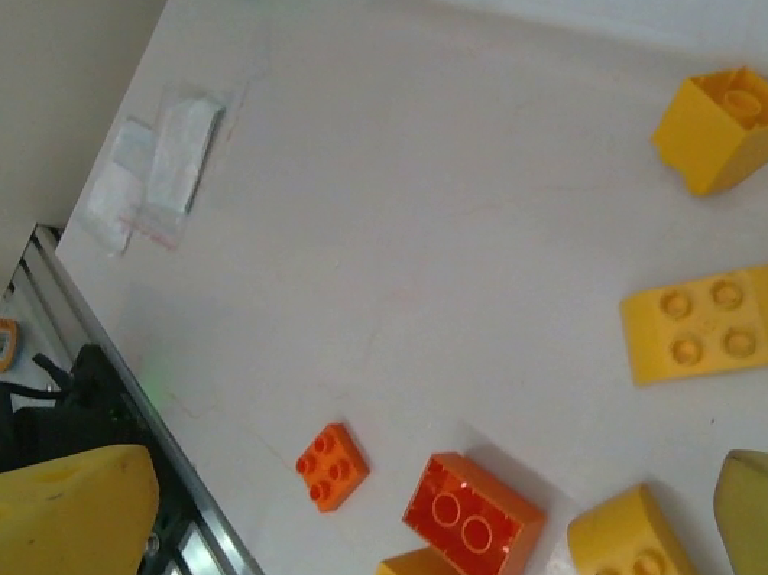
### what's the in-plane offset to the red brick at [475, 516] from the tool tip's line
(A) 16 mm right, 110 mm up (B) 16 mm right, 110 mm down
B

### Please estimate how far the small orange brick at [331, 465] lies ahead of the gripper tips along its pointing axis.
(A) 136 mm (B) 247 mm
A

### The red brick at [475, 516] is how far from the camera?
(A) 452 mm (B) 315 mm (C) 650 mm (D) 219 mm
D

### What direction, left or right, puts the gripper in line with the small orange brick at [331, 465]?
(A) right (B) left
B

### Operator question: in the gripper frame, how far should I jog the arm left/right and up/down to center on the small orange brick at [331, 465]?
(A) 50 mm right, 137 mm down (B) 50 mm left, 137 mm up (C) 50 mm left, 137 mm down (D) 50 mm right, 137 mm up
C

